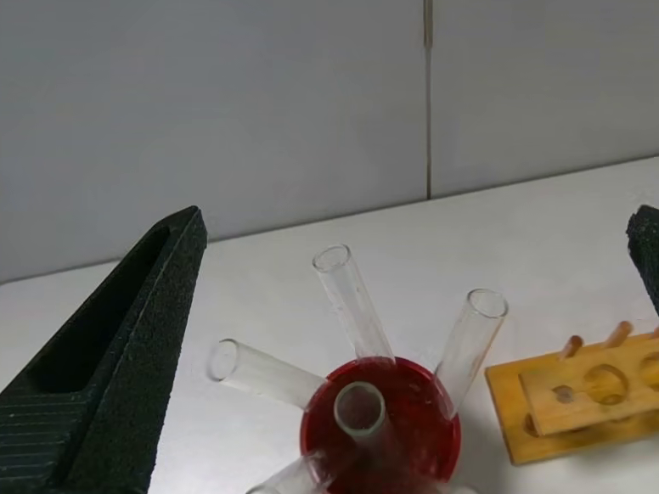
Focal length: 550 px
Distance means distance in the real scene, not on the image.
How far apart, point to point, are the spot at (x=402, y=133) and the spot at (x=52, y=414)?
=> 0.348 m
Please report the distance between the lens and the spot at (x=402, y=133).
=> 0.395 m
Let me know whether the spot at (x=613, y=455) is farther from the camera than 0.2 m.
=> yes
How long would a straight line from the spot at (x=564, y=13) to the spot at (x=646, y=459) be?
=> 0.284 m
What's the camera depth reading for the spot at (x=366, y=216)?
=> 0.464 m
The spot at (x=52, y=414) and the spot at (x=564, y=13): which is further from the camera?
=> the spot at (x=564, y=13)
